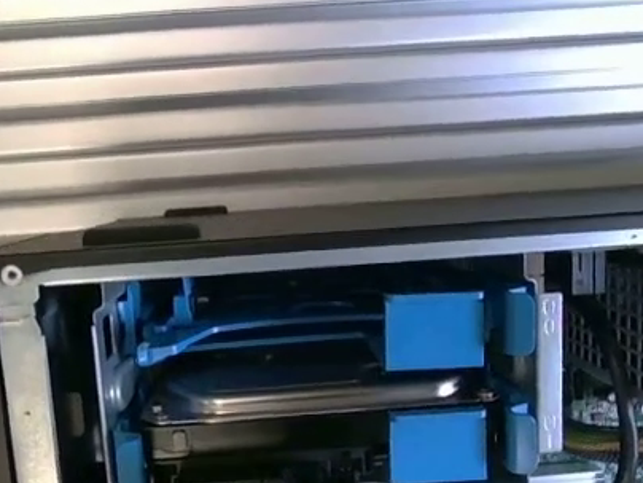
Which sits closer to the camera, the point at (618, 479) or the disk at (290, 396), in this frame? disk at (290, 396)
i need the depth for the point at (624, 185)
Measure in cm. 34.1
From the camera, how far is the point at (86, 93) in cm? 30.7
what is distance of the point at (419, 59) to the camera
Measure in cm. 32.2
